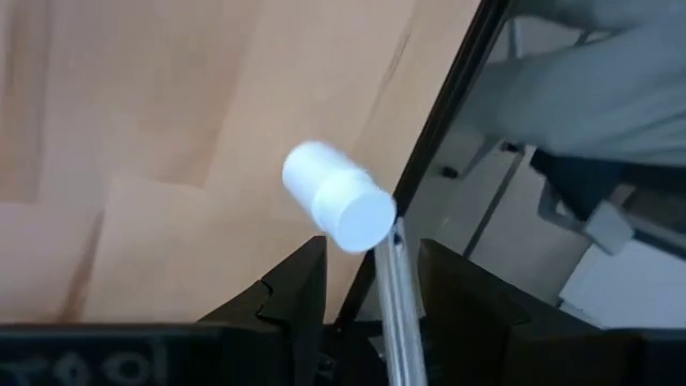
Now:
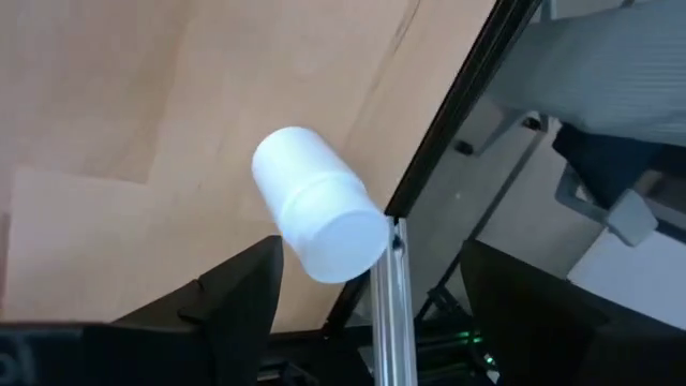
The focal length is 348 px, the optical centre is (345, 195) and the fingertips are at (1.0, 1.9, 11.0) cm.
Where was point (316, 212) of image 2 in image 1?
[340, 197]
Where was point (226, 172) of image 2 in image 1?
[262, 180]
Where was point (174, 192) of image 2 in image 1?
[225, 196]
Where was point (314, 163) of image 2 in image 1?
[334, 164]
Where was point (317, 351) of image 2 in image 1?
[334, 339]
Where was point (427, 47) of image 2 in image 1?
[412, 80]
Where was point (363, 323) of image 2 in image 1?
[371, 317]
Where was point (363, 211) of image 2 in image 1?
[372, 194]
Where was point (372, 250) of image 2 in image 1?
[381, 227]
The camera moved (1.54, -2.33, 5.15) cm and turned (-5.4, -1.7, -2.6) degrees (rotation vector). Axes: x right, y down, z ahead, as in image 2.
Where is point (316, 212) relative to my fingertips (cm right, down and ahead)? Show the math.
Same point in image 1: (340, 197)
Lens distortion: small
With the camera's turn undone = (340, 197) rotated by (5.4, 1.7, 2.6) degrees = (351, 164)
Disparity in y = 164 - 212 = -48 px
Pixels from centre = 164 - 195 = -31 px
Depth = (focal length * move down - pixels from centre * move ahead) / disparity = (348 * (-2.33) - (-31) * 5.15) / (-48) = (-810.84 - (-159.65)) / (-48) = -651.19 / (-48) = 13.6 cm
Right of the camera = (x - centre x) * depth / focal length = (316 - 345) * 13.6 / 348 = -1.1 cm
Down from the camera = (y - centre y) * depth / focal length = (212 - 195) * 13.6 / 348 = 0.7 cm
Offset = (right, down, depth) - fingertips = (-1.1, 0.7, 13.6) - (1.0, 1.9, 11.0) = (-2.1, -1.2, 2.6) cm
Would closing now pinch that exact spot? no
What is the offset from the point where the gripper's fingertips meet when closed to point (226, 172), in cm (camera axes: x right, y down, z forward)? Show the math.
Same point in image 1: (262, 180)
Lens distortion: small
With the camera's turn undone = (262, 180) rotated by (5.4, 1.7, 2.6) degrees = (274, 144)
Disparity in x = 274 - 226 = 48 px
Pixels from centre = 274 - 345 = -71 px
Depth = (focal length * move right - pixels from centre * move ahead) / disparity = (348 * 1.54 - (-71) * 5.15) / 48 = (535.92 - (-365.65)) / 48 = 901.57 / 48 = 18.8 cm
Right of the camera = (x - centre x) * depth / focal length = (226 - 345) * 18.8 / 348 = -6.4 cm
Down from the camera = (y - centre y) * depth / focal length = (172 - 195) * 18.8 / 348 = -1.2 cm
Offset = (right, down, depth) - fingertips = (-6.4, -1.2, 18.8) - (1.0, 1.9, 11.0) = (-7.4, -3.1, 7.8) cm
Would closing now pinch that exact spot? no
